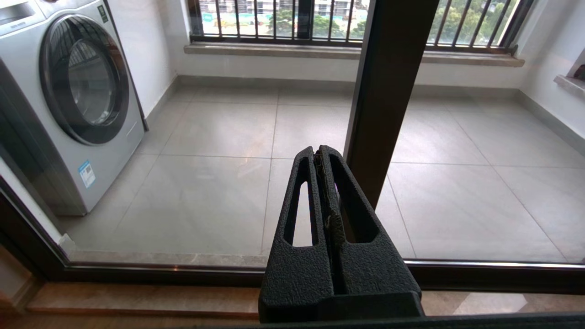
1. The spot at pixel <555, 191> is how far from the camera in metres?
1.46 meters.
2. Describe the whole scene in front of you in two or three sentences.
I'm looking through dark-framed glass doors at a mostly empty balcony with large pale floor tiles. A front-loading washing machine stands on the left, and barred windows at the back look out on greenery and buildings. My black gripper is in the foreground.
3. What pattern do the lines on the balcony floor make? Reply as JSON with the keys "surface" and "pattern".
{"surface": "balcony floor", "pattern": "grid of large tiles"}
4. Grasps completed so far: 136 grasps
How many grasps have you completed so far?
I have completed 136 grasps so far.
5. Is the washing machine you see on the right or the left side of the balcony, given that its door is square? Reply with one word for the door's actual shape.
Round
